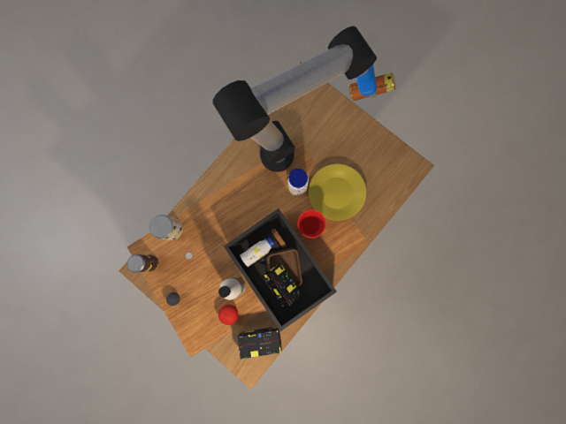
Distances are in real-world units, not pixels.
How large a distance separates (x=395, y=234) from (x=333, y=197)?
0.84 metres

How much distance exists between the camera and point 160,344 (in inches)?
79.90

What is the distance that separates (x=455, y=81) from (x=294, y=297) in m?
1.58

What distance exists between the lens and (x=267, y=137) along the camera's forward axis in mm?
1007

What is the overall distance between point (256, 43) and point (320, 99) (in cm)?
101.3

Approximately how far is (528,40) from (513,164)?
683 mm

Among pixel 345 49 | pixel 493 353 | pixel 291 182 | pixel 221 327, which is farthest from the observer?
pixel 493 353

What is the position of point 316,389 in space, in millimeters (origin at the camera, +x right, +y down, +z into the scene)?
(162, 864, 1982)

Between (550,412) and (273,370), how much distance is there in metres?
1.33

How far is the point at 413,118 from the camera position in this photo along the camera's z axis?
6.959ft

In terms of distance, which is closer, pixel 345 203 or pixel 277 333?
pixel 277 333

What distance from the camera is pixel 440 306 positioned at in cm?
200.8

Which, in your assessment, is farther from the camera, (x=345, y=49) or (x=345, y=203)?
(x=345, y=203)

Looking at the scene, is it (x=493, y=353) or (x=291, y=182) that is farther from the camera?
(x=493, y=353)

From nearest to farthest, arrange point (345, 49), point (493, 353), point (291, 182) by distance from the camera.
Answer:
point (345, 49)
point (291, 182)
point (493, 353)

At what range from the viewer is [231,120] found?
825mm

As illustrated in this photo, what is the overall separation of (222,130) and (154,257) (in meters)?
1.03

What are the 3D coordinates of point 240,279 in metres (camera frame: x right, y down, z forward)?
(-0.132, 0.212, 1.274)

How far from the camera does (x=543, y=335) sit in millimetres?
1978

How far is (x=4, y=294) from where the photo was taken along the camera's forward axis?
6.833ft

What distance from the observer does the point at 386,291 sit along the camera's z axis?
202.5 centimetres

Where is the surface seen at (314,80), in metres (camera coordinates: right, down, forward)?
(0.071, -0.298, 0.924)

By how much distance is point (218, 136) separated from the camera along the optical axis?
2.14 meters
